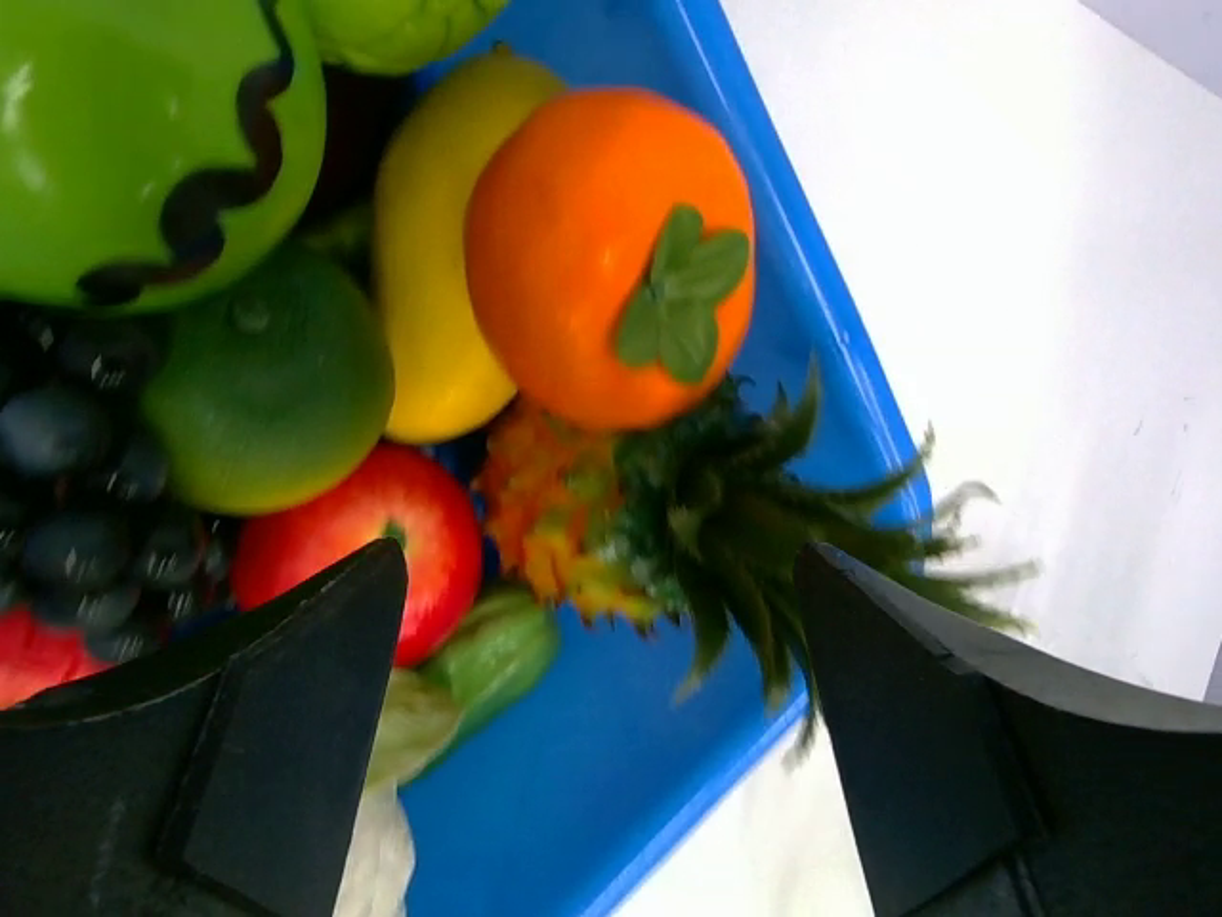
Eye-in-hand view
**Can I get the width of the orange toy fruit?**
Around 71 millimeters across.

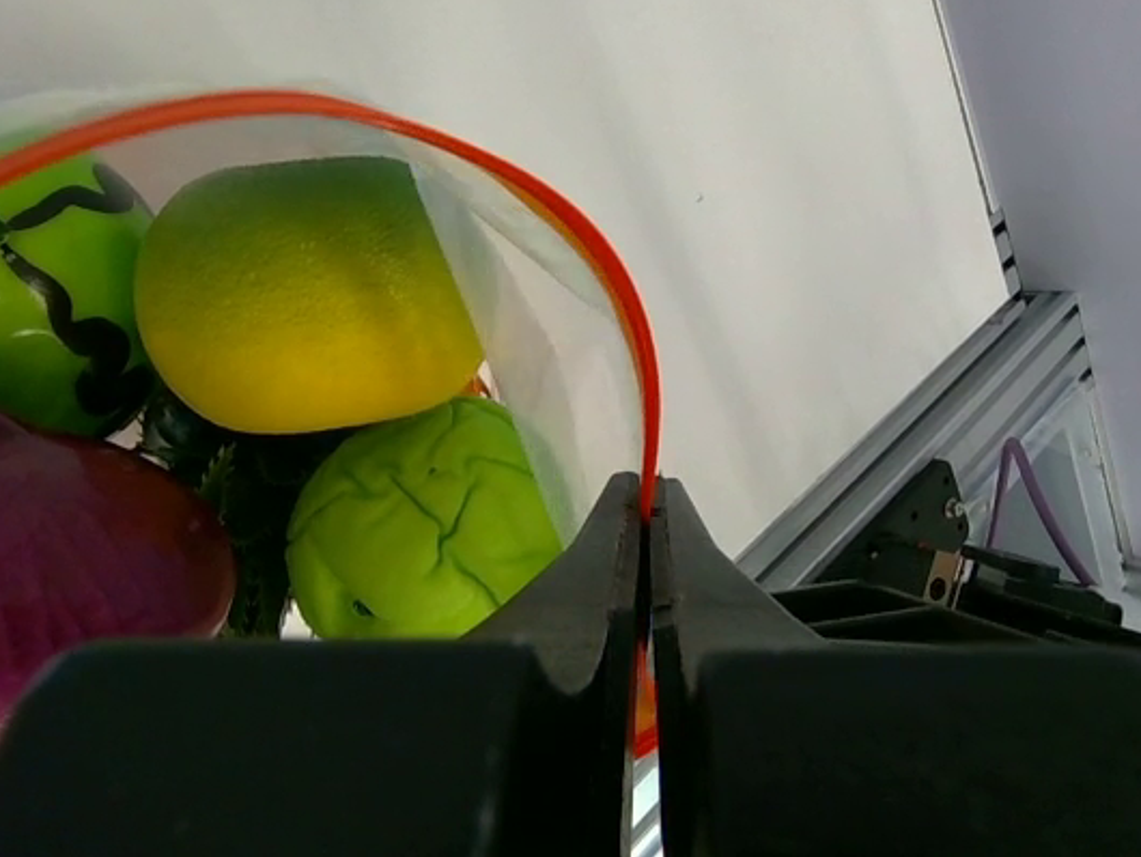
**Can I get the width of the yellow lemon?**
Around 63 millimeters across.

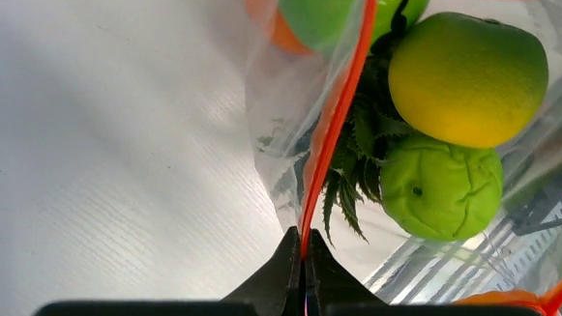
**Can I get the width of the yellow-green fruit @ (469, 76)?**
Around 69 millimeters across.

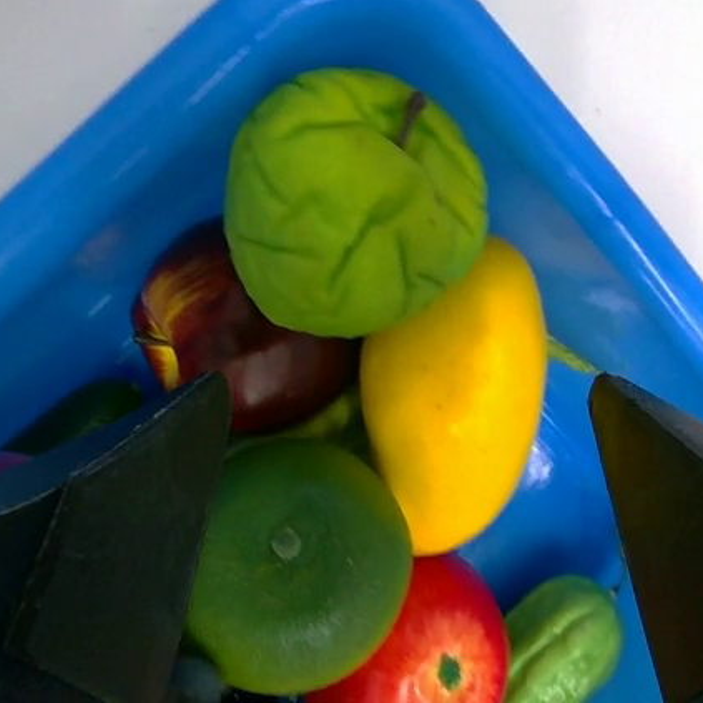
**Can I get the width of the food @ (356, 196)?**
Around 67 millimeters across.

